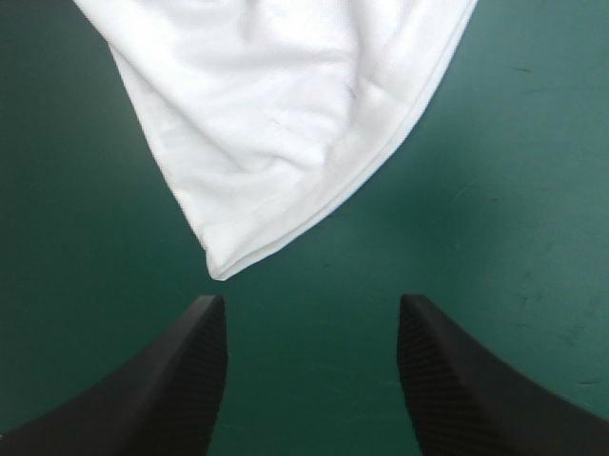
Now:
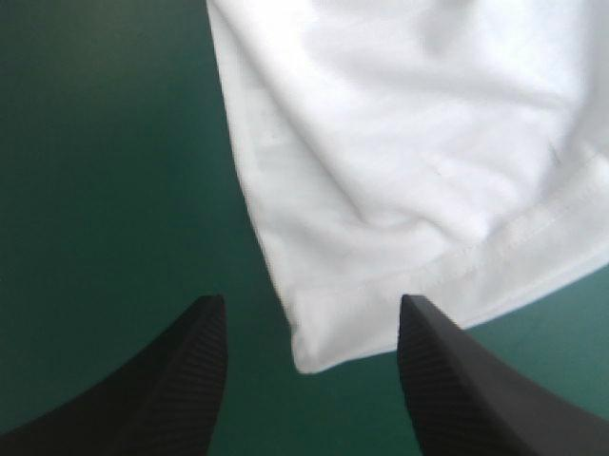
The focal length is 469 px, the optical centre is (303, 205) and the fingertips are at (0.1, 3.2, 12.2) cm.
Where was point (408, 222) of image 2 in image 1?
[269, 162]
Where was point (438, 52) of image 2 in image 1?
[248, 39]
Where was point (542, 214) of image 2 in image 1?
[351, 134]
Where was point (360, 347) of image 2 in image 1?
[252, 256]
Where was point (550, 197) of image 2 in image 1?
[354, 121]
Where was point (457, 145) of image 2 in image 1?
[286, 101]
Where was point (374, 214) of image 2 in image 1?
[244, 161]
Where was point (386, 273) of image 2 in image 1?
[265, 202]
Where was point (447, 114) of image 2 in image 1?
[274, 81]
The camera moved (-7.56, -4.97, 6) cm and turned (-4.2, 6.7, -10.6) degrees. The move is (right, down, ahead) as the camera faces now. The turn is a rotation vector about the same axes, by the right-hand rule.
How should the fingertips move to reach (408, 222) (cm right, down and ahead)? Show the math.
Same point in image 1: (269, 162)
Lens distortion: small
Corrected for the turn = (269, 162) rotated by (4.2, -6.7, 10.6) degrees = (225, 115)
Disparity in x = 225 - 408 = -183 px
Pixels from centre = 225 - 303 = -78 px
Depth = (focal length × move right - pixels from centre × move ahead) / disparity = (469 × (-7.56) - (-78) × 6) / (-183) = (-3545.64 - (-468)) / (-183) = -3077.64 / (-183) = 16.8 cm
Right of the camera = (x - centre x) × depth / focal length = (408 - 303) × 16.8 / 469 = 3.8 cm
Down from the camera = (y - centre y) × depth / focal length = (222 - 205) × 16.8 / 469 = 0.6 cm
Offset = (right, down, depth) - fingertips = (3.8, 0.6, 16.8) - (0.1, 3.2, 12.2) = (3.7, -2.6, 4.6) cm
Between the fingers? no
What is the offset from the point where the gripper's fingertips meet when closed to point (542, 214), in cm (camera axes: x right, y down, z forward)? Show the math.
Same point in image 1: (351, 134)
Lens distortion: small
Corrected for the turn = (351, 134) rotated by (4.2, -6.7, 10.6) degrees = (312, 104)
Disparity in x = 312 - 542 = -230 px
Pixels from centre = 312 - 303 = 9 px
Depth = (focal length × move right - pixels from centre × move ahead) / disparity = (469 × (-7.56) - 9 × 6) / (-230) = (-3545.64 - 54) / (-230) = -3599.64 / (-230) = 15.7 cm
Right of the camera = (x - centre x) × depth / focal length = (542 - 303) × 15.7 / 469 = 8.0 cm
Down from the camera = (y - centre y) × depth / focal length = (214 - 205) × 15.7 / 469 = 0.3 cm
Offset = (right, down, depth) - fingertips = (8.0, 0.3, 15.7) - (0.1, 3.2, 12.2) = (7.9, -2.9, 3.5) cm
Between the fingers? no
